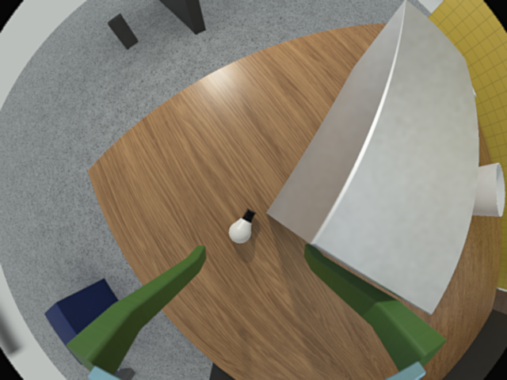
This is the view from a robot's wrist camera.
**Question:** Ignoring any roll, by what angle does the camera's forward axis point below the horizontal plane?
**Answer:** 86 deg

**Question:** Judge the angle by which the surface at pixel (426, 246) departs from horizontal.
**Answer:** 0 deg

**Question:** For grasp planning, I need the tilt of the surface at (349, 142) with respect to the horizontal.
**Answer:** 90 deg

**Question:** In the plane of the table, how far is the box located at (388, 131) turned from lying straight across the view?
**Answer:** 57 deg

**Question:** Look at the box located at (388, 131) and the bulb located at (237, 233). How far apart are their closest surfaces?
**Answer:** 1.1 cm

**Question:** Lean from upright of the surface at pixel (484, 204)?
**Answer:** 1 deg

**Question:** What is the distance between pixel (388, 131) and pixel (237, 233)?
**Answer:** 15.4 cm

